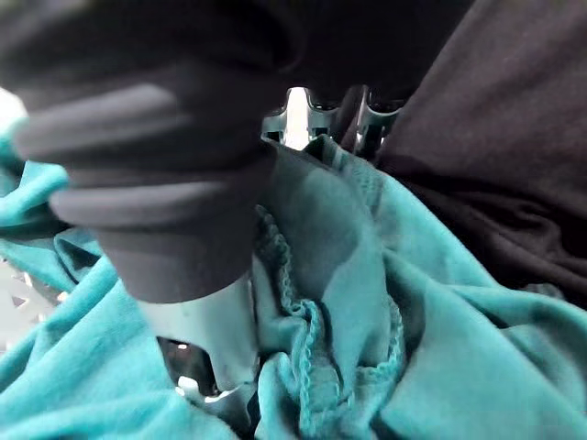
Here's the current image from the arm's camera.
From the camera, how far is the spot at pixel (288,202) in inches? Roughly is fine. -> ~3 inches
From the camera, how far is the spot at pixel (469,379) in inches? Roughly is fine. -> ~3 inches
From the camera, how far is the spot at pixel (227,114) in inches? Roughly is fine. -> ~2 inches
